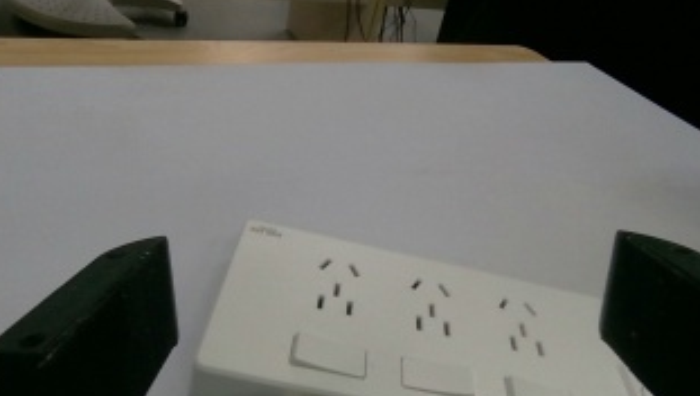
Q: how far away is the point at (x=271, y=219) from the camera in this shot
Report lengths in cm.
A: About 27.7 centimetres.
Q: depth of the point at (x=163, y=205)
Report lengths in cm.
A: About 26.5 centimetres.
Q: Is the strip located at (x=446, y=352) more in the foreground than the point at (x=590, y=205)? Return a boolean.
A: True
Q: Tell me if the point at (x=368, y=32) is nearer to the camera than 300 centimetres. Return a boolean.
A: True
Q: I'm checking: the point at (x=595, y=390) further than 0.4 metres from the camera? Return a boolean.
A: False
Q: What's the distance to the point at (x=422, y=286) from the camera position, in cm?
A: About 22.9 centimetres.
